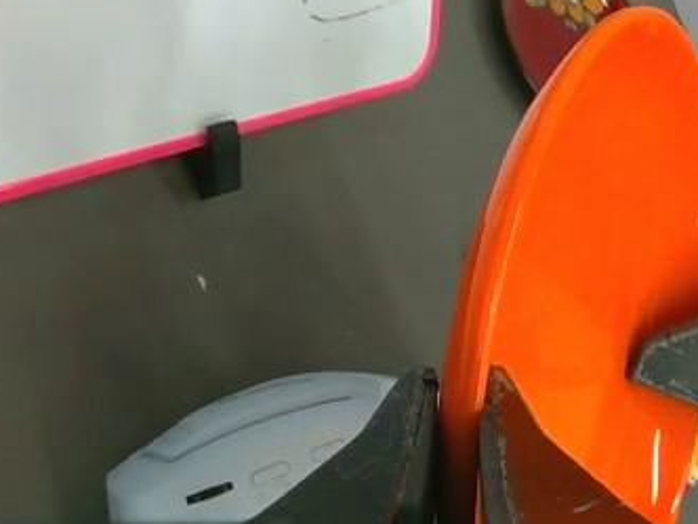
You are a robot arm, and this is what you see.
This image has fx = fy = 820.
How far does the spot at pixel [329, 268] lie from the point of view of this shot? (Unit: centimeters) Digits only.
40.8
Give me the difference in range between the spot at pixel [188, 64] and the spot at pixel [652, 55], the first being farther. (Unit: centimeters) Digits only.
16.0
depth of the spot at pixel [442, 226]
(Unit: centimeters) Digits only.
45.9
